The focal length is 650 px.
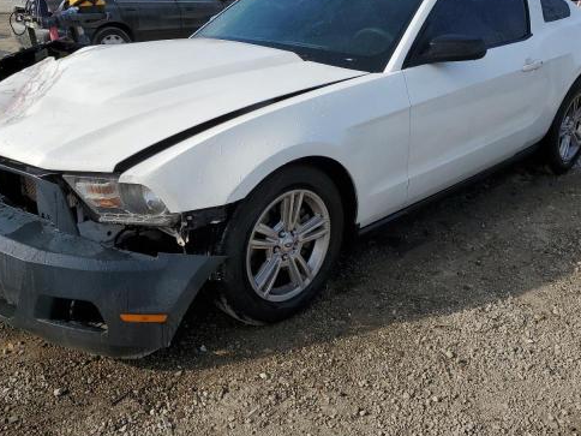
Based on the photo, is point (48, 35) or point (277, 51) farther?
point (48, 35)

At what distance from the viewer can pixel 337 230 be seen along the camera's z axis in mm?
3176

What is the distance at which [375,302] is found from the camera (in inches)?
131

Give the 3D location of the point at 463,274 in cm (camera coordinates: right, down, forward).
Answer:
(96, 31, 364)

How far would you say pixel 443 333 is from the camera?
3.09 m

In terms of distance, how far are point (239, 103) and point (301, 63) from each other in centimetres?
71

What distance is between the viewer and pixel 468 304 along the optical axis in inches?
132

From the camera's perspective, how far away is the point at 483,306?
332cm

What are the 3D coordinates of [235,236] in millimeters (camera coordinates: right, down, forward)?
(-223, 73, 2646)

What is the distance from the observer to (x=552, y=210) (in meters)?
4.55

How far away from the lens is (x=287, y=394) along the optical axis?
2661 millimetres

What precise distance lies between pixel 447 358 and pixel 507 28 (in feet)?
7.80

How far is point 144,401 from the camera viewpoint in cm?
260

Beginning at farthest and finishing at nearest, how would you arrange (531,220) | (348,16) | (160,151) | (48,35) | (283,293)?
(48,35) > (531,220) > (348,16) > (283,293) > (160,151)

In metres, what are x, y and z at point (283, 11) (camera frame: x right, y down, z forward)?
(-0.04, -1.28, 3.98)

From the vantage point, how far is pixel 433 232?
4145 mm

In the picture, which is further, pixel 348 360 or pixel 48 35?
pixel 48 35

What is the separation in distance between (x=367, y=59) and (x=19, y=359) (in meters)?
2.21

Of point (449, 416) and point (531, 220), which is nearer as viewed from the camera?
point (449, 416)

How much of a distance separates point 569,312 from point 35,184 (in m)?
2.59

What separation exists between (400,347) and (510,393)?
0.50m

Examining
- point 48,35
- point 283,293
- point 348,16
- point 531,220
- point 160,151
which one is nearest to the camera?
point 160,151

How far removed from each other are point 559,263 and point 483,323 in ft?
3.01
